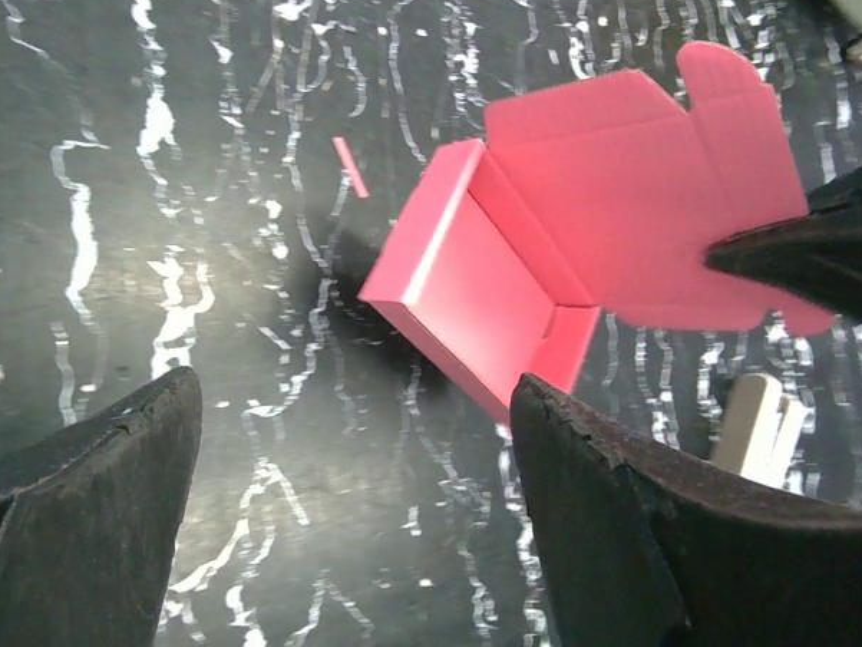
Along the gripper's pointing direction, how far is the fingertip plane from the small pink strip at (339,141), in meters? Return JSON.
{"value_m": 0.205}
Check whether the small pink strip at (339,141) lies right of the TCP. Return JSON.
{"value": false}
